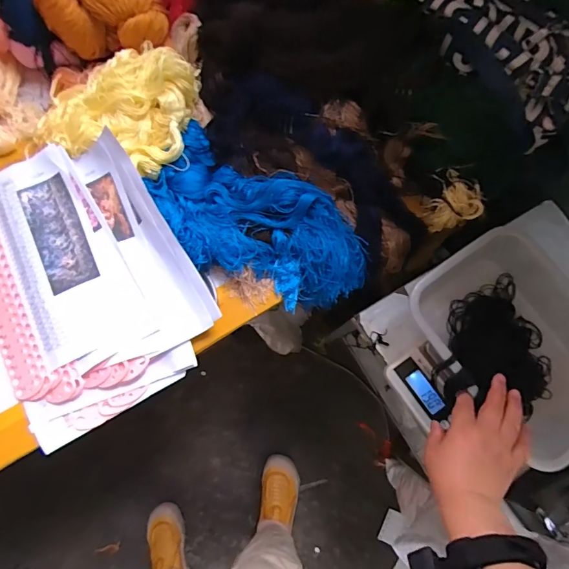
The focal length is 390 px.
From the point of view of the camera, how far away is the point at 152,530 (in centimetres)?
105.5

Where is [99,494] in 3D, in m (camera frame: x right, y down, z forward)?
(-0.557, 0.635, 1.170)

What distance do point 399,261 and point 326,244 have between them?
13.3cm

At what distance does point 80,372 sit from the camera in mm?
515

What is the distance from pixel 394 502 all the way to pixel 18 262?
1.059 meters

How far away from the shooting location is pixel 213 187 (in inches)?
21.60

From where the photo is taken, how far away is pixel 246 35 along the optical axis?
51.5 cm

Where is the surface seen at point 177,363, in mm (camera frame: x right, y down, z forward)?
(-147, 108, 532)

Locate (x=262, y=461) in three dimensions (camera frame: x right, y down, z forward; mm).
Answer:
(-63, 517, 1131)

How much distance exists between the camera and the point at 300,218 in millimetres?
535

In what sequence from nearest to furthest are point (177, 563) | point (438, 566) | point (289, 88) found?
point (438, 566), point (289, 88), point (177, 563)

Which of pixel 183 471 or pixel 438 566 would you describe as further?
pixel 183 471

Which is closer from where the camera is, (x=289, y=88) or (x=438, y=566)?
(x=438, y=566)

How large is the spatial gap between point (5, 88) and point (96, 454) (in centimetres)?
102.0

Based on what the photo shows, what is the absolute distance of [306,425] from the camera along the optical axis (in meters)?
1.156

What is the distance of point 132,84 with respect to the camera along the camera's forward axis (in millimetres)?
545

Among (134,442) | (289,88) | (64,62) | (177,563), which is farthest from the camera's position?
(134,442)

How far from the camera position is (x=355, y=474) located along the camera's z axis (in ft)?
3.654

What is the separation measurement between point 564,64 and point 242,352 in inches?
36.64

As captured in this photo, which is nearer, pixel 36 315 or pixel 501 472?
pixel 501 472

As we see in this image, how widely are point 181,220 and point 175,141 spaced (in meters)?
0.115

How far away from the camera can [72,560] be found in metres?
1.121

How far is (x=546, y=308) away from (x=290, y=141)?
0.448m
